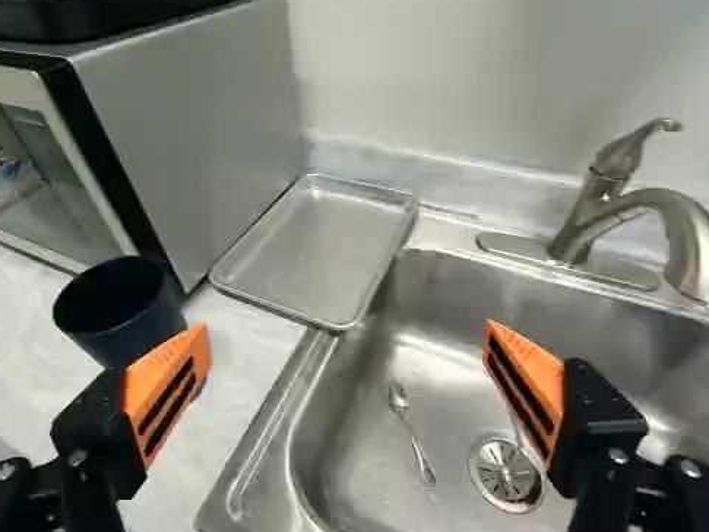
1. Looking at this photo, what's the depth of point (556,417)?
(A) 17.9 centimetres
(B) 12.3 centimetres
B
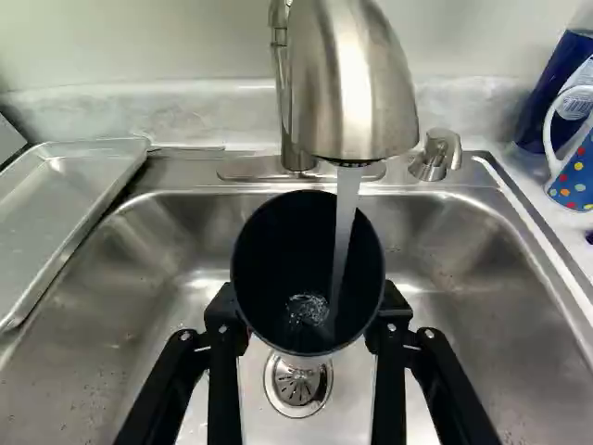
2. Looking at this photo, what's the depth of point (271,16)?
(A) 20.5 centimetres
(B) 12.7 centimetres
A
